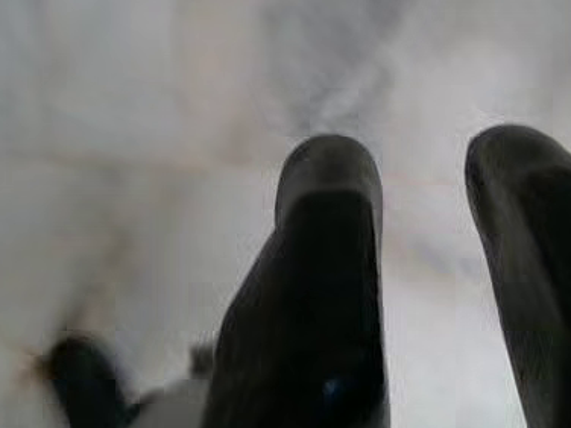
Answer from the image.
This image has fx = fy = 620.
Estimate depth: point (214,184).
65.3 centimeters.
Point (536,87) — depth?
60.6 centimeters.
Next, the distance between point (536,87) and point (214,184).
35.6 centimeters.
